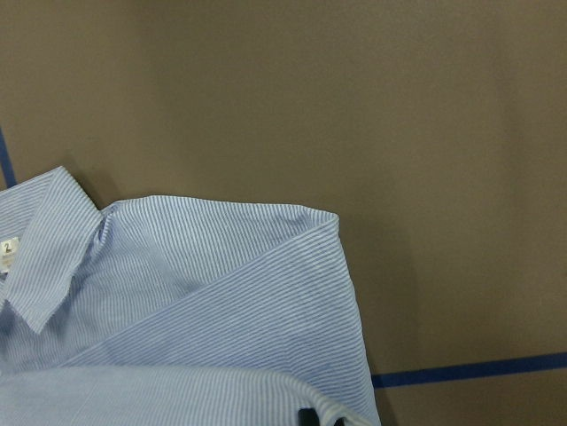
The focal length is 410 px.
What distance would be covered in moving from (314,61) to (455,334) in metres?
0.19

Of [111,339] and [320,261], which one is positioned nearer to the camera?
[320,261]

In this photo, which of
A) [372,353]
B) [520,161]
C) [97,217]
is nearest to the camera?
[520,161]

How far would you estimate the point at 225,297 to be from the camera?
0.27 m

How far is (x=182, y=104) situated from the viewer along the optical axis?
0.896 feet

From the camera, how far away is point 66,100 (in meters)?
0.29

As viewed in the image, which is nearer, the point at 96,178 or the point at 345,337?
the point at 345,337

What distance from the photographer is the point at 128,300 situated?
0.29m

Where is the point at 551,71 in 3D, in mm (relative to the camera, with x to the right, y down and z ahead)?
(149, -78, 227)

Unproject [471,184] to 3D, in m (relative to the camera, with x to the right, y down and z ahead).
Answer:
(0.111, -0.016, 0.244)

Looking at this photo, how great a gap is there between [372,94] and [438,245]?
0.10 metres

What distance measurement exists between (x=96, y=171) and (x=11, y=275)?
109mm

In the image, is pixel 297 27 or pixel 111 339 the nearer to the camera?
pixel 297 27

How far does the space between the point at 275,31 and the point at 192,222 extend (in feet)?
0.44

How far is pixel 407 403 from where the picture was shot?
10.55 inches

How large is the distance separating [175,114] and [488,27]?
0.20 metres

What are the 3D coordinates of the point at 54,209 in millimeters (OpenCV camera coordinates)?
(-168, -2, 298)

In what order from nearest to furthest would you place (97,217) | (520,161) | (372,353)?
(520,161), (372,353), (97,217)

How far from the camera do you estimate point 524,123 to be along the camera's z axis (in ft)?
0.77

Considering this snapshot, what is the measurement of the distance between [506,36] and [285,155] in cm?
14.3

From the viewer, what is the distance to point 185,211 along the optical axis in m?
0.27

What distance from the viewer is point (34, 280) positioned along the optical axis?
1.014 feet

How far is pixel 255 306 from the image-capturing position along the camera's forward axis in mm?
268
